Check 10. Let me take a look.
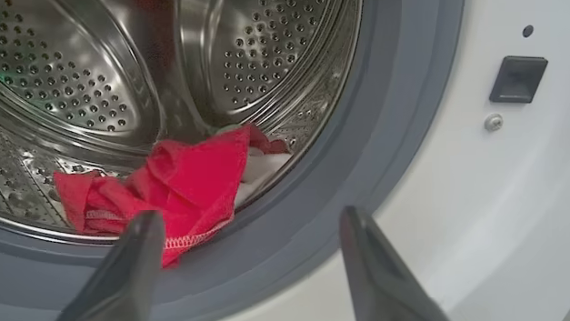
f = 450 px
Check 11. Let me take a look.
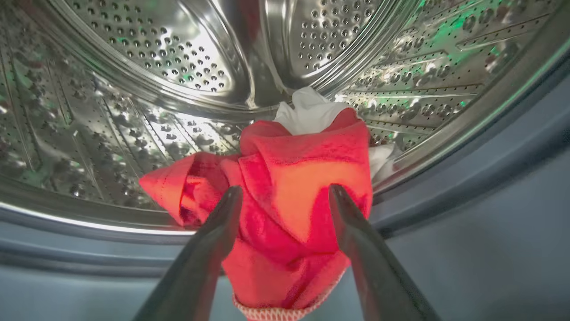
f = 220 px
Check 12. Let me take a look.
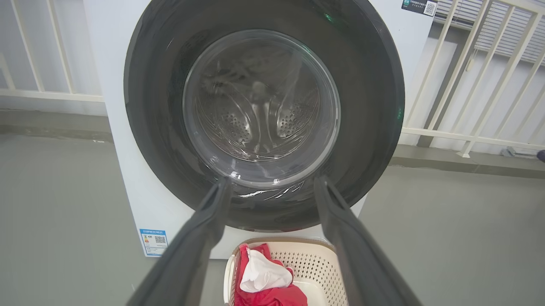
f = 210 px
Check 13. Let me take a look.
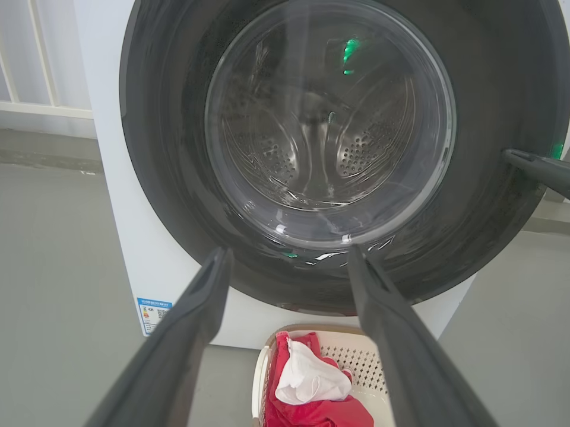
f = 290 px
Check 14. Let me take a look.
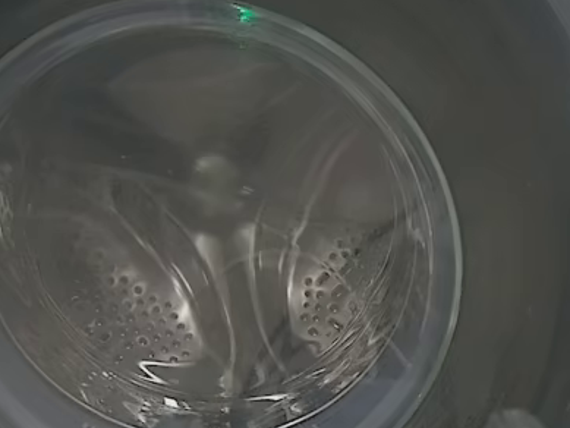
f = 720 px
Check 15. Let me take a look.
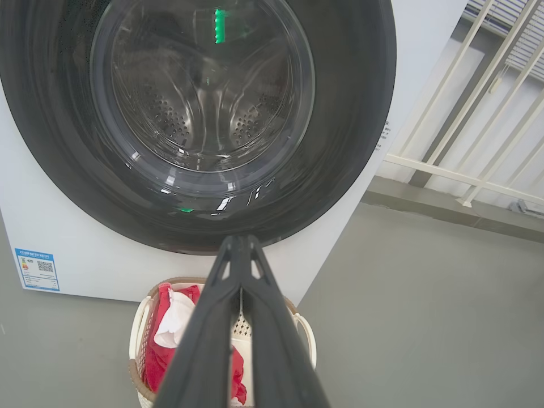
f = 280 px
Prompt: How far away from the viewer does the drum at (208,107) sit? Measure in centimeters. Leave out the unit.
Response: 43.2

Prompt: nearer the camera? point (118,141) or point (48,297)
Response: point (118,141)

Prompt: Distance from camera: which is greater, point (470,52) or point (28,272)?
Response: point (470,52)

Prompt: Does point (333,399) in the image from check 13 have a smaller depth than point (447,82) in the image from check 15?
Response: Yes.

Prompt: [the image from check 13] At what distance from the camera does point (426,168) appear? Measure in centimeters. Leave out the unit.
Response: 38.9

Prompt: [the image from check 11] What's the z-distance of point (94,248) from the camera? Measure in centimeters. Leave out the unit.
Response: 14.2

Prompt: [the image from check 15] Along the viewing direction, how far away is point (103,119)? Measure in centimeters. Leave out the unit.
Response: 38.7

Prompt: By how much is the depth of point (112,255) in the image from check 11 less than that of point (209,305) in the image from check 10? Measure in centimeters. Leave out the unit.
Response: 11.4

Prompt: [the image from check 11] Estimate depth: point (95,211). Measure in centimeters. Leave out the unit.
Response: 15.4

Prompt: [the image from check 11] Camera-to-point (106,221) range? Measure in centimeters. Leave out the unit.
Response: 15.0

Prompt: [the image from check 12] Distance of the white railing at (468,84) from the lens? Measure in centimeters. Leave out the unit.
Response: 138.5

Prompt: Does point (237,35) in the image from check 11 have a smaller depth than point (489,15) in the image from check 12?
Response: Yes.

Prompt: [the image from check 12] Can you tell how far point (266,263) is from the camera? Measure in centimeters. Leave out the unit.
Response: 52.3

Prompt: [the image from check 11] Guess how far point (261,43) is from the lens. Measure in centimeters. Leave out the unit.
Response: 32.6

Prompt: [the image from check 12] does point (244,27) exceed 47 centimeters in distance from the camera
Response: No.

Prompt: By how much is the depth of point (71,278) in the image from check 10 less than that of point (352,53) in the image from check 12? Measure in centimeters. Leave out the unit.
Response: 8.2

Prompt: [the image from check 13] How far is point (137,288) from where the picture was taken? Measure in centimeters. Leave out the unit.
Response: 54.4

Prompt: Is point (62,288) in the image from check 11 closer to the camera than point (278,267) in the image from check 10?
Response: Yes.

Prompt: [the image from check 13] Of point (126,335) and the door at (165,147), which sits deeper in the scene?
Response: point (126,335)

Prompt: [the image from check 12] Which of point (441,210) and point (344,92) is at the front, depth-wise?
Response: point (344,92)

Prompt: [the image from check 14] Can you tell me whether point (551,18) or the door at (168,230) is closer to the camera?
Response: point (551,18)

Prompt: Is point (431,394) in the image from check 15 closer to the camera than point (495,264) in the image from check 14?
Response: No.

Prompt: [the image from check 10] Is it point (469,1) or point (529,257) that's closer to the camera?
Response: point (469,1)

